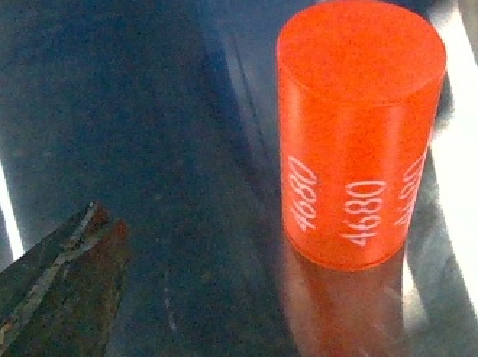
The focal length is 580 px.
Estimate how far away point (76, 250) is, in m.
0.08
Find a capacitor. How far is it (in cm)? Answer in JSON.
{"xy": [359, 130], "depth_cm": 15.3}
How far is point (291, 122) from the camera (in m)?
0.16
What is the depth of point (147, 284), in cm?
19.9
